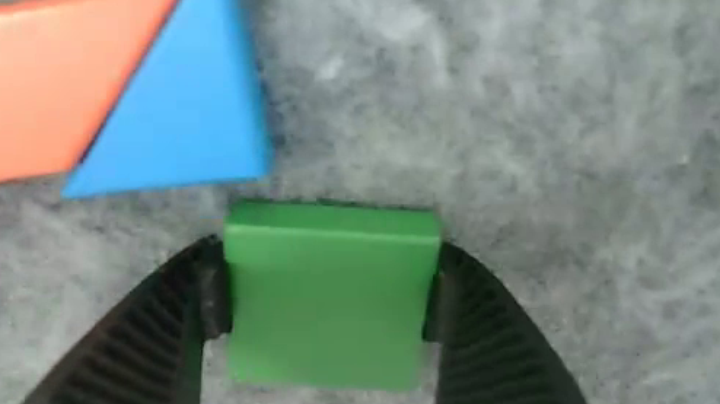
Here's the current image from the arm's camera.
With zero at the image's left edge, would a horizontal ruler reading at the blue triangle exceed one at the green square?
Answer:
no
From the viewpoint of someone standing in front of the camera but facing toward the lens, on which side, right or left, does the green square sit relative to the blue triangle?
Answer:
left
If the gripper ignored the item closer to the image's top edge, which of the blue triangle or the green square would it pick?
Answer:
the green square
